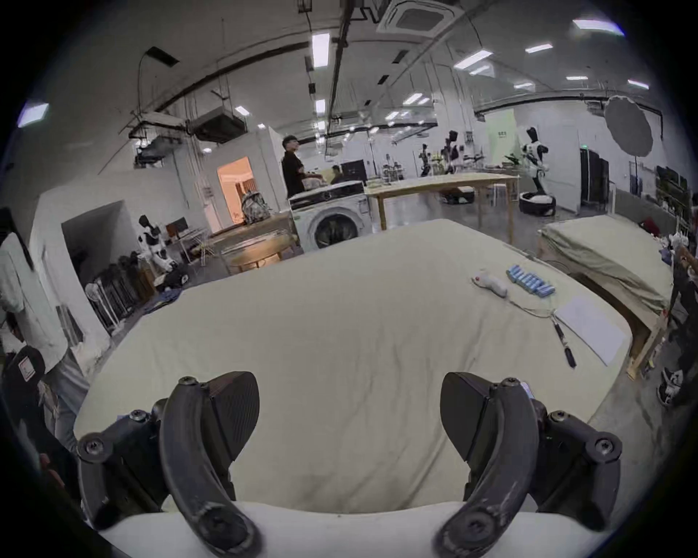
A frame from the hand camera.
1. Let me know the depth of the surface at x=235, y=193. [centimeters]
The depth is 554.5 centimeters.
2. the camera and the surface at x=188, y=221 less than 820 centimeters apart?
Yes.
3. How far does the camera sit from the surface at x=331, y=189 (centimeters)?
That's 145.5 centimeters.
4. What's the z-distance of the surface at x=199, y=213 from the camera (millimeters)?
It's about 4852 millimeters away.
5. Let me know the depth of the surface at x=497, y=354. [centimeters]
Roughly 33.4 centimeters.
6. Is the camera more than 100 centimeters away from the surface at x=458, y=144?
Yes.
